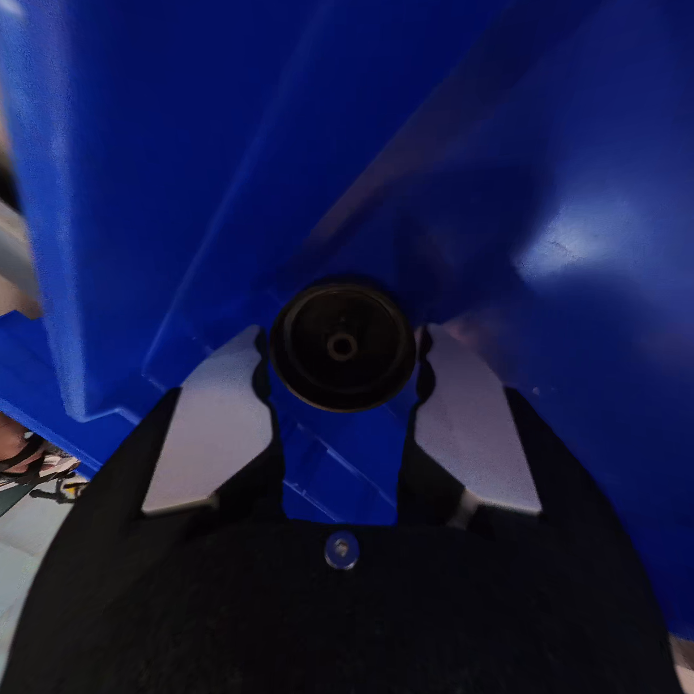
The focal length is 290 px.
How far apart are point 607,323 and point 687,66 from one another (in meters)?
0.07

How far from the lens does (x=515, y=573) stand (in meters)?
0.05

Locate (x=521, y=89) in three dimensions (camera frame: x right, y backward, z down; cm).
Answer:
(4.8, -8.1, -7.1)

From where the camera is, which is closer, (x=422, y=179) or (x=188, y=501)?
(x=188, y=501)

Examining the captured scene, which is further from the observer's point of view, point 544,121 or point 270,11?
point 544,121

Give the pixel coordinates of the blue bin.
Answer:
(375,150)

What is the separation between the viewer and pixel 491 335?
0.14 metres

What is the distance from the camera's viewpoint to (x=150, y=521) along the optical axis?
2.23 inches

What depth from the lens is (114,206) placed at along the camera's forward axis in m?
0.04

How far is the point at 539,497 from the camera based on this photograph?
2.38 inches

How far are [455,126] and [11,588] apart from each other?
5.25 meters

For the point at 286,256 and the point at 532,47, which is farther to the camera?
the point at 286,256

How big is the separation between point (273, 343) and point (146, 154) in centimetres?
10.0

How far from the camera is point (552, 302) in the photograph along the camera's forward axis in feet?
0.38

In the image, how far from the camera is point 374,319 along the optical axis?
0.434 feet

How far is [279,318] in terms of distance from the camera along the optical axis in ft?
0.42

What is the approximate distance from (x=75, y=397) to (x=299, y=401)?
0.307ft

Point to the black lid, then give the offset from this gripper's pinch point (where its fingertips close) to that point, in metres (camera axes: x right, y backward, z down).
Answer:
(341,330), offset (-0.001, 0.016, 0.003)

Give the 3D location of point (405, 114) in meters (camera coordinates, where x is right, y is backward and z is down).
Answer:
(0.018, -0.089, -0.071)
